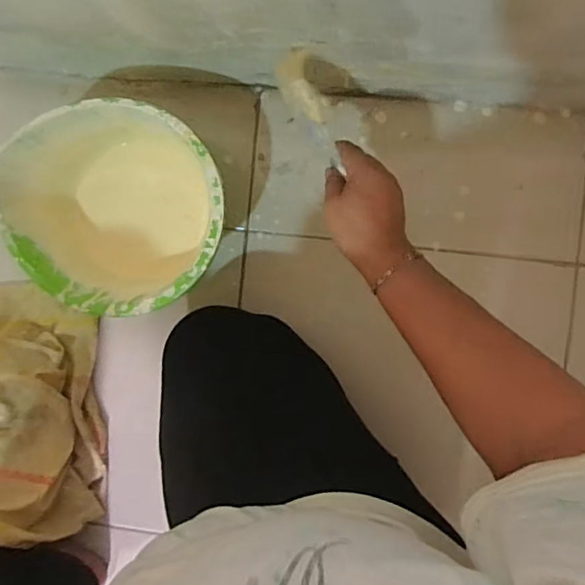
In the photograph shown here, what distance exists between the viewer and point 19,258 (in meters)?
0.565

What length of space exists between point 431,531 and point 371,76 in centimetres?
46.7

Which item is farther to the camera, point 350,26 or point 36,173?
point 36,173

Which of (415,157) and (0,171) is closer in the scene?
(0,171)

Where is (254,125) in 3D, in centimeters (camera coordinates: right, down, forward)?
(-4.8, -21.5, 65.3)

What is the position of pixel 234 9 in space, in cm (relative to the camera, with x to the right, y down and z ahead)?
(-5.0, -24.4, 42.8)

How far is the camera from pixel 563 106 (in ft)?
2.004

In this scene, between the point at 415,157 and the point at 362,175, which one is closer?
the point at 362,175

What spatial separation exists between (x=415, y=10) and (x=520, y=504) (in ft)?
1.139

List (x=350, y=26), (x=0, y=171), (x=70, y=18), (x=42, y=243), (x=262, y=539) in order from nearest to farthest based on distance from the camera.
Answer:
(x=262, y=539) < (x=350, y=26) < (x=70, y=18) < (x=0, y=171) < (x=42, y=243)

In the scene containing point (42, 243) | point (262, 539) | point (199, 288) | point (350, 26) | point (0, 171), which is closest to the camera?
point (262, 539)

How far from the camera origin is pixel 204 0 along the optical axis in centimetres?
41.5

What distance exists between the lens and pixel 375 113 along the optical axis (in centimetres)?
63.9

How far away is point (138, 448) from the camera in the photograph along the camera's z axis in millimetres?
756

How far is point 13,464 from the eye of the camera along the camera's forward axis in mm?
718

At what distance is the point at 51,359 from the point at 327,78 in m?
0.485

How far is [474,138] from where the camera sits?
621mm

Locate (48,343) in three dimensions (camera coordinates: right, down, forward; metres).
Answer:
(-0.309, 0.060, 0.683)

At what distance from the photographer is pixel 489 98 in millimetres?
615

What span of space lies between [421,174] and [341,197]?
8.09 inches

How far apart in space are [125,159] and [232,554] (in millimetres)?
473

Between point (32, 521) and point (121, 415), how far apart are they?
155 millimetres

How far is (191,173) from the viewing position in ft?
2.097
